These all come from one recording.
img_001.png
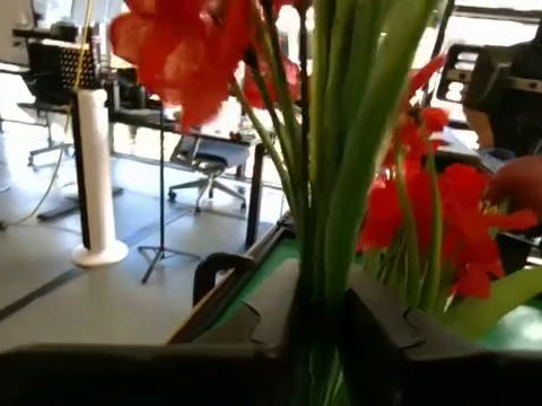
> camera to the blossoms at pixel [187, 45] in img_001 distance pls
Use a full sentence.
The distance between the lens and the blossoms at pixel [187, 45] in img_001 is 3.5 inches.
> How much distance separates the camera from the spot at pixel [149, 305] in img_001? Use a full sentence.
Along the camera's viewing axis, the spot at pixel [149, 305] in img_001 is 71.3 inches out.
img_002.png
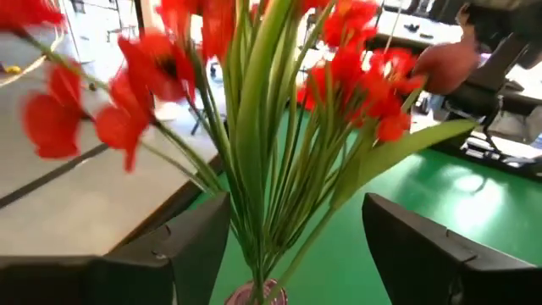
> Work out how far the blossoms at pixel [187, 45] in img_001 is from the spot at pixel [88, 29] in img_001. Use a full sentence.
From the blossoms at pixel [187, 45] in img_001 to the spot at pixel [88, 29] in img_001 it is 87.8 inches.
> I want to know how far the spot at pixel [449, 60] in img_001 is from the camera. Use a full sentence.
Looking through the camera, the spot at pixel [449, 60] in img_001 is about 14.3 inches away.
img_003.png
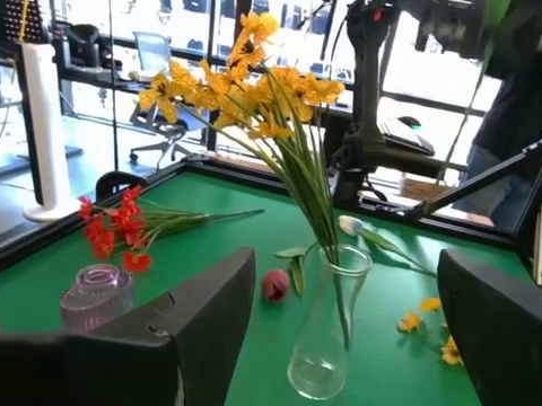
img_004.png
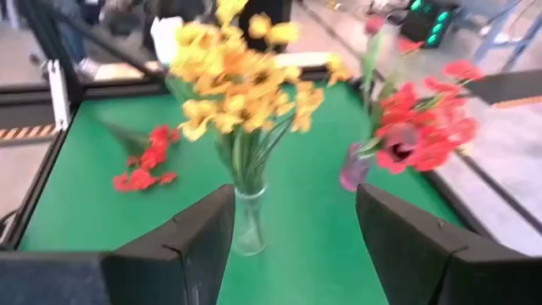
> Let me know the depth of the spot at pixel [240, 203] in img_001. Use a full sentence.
The distance between the lens and the spot at pixel [240, 203] in img_001 is 123.5 inches.
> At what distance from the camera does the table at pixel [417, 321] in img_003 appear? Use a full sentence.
The distance from the camera to the table at pixel [417, 321] in img_003 is 17.8 inches.
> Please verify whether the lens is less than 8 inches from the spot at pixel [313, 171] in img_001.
Yes.
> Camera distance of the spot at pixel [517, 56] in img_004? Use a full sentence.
Relative to the camera, the spot at pixel [517, 56] in img_004 sits at a depth of 116.2 inches.
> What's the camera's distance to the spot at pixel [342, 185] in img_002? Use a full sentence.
The depth at the spot at pixel [342, 185] in img_002 is 6.7 inches.
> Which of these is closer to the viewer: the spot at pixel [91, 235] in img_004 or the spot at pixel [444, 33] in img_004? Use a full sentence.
Of the spot at pixel [91, 235] in img_004 and the spot at pixel [444, 33] in img_004, the one in front from the camera's view is the spot at pixel [91, 235] in img_004.
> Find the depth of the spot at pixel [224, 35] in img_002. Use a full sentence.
The estimated depth of the spot at pixel [224, 35] in img_002 from the camera is 4.0 inches.
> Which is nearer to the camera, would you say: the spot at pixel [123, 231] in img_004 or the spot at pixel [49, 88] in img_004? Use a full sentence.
Weighing the spot at pixel [123, 231] in img_004 against the spot at pixel [49, 88] in img_004 for camera distance, the nearer is the spot at pixel [123, 231] in img_004.
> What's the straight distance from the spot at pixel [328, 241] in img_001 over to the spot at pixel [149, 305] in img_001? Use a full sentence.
The distance from the spot at pixel [328, 241] in img_001 to the spot at pixel [149, 305] in img_001 is 74.6 inches.
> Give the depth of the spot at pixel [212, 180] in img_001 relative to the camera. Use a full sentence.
Relative to the camera, the spot at pixel [212, 180] in img_001 sits at a depth of 120.8 inches.
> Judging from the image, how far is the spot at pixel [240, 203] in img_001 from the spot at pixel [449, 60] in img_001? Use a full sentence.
In the real scene, the spot at pixel [240, 203] in img_001 and the spot at pixel [449, 60] in img_001 are separated by 110.7 inches, point to point.
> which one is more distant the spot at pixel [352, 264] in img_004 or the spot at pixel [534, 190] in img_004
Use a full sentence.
From the camera's viewpoint, the farther of the spot at pixel [352, 264] in img_004 and the spot at pixel [534, 190] in img_004 is the spot at pixel [534, 190] in img_004.
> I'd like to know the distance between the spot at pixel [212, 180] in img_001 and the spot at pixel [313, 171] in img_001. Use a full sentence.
From the spot at pixel [212, 180] in img_001 to the spot at pixel [313, 171] in img_001 it is 119.2 inches.
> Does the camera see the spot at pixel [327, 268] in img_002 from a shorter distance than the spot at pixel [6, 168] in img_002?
Yes.
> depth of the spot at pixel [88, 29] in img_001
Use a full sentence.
The camera is separated from the spot at pixel [88, 29] in img_001 by 75.9 inches.
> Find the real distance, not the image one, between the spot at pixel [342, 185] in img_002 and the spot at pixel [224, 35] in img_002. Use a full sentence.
A straight line from the spot at pixel [342, 185] in img_002 to the spot at pixel [224, 35] in img_002 would be 4.4 inches long.
